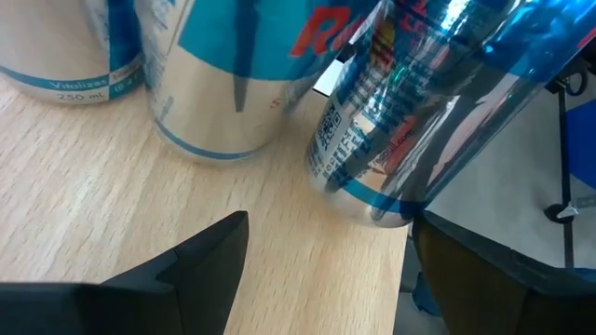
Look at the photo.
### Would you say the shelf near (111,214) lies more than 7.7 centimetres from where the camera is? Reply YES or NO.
YES

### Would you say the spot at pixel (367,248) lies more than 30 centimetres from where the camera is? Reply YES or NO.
NO

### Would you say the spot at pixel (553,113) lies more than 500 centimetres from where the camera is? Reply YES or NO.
NO

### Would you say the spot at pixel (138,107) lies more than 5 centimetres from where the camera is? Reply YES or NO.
YES

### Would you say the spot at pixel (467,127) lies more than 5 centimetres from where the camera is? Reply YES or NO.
YES

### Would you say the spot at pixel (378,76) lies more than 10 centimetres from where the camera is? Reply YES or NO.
NO

